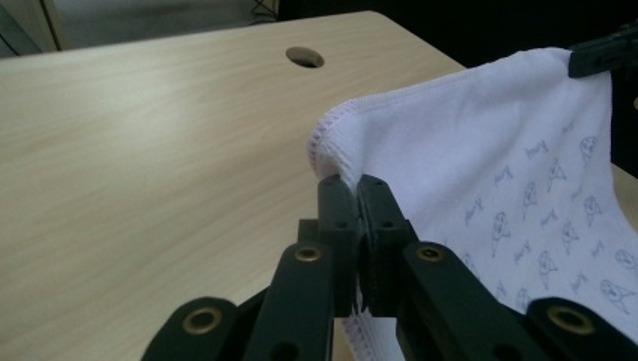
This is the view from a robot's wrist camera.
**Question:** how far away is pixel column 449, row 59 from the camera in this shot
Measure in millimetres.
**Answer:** 522

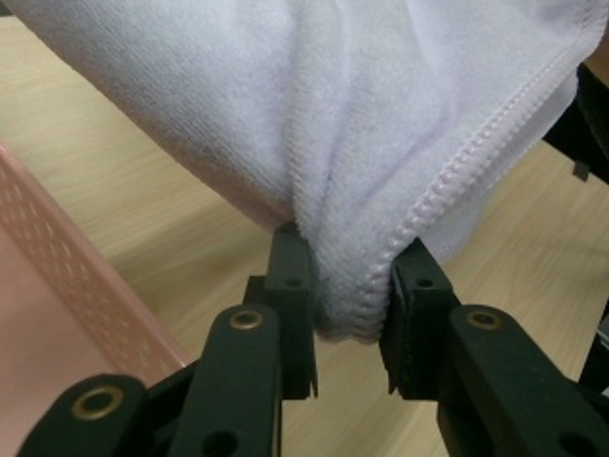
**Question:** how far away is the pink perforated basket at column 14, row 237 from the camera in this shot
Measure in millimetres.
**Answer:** 256

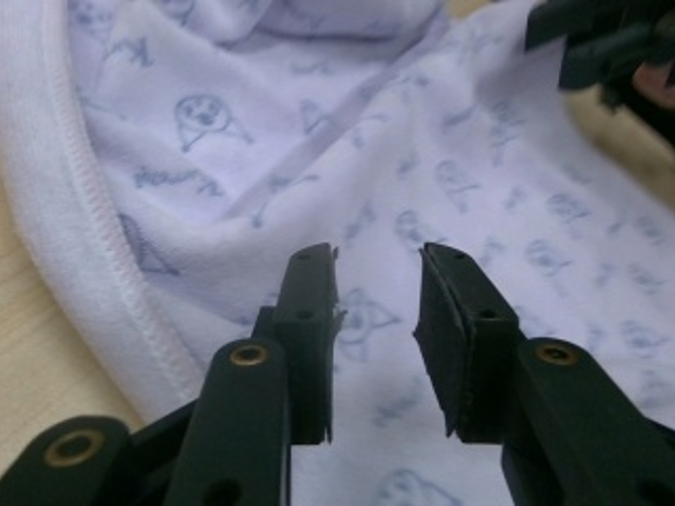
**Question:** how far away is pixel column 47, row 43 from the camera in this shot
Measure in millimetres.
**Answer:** 117

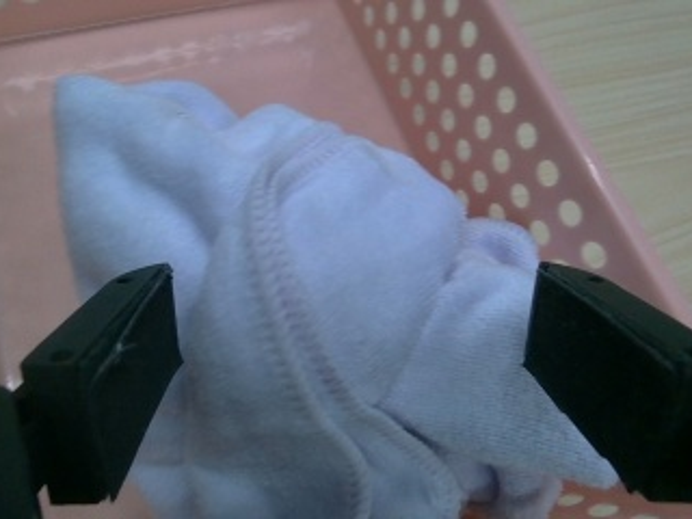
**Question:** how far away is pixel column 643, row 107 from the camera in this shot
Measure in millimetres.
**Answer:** 284

